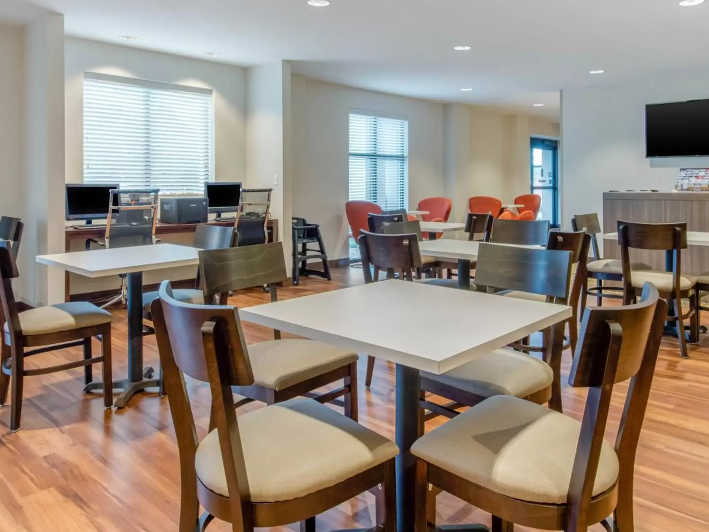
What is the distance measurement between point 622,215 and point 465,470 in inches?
247

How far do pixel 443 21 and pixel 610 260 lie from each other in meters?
2.47

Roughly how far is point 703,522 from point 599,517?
103 cm

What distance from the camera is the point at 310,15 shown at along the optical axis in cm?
467

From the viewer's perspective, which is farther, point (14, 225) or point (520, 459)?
point (14, 225)

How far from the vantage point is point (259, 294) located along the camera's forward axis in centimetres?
618

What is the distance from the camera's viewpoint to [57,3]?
4350 mm

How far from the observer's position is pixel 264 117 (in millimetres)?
6682

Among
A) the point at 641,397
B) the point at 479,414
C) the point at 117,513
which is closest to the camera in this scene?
the point at 641,397

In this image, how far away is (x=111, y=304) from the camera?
5.49 m

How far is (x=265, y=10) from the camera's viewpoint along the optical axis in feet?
14.9

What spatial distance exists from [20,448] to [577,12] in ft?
15.9

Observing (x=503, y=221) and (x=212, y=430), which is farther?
(x=503, y=221)

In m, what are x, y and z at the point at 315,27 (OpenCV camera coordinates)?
(-0.35, -2.14, 5.03)

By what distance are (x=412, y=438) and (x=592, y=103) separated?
7838 millimetres

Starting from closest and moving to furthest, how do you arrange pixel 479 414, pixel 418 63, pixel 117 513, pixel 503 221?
pixel 479 414 → pixel 117 513 → pixel 503 221 → pixel 418 63

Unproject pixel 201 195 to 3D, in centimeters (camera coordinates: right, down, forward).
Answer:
(-171, -79, 636)

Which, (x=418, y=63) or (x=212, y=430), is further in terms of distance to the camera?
(x=418, y=63)

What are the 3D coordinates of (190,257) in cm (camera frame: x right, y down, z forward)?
(-83, -4, 290)

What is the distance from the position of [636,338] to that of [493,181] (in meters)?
10.4

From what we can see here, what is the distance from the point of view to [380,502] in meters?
1.55

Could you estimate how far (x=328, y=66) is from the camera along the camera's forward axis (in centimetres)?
678

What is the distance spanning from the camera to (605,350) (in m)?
1.13
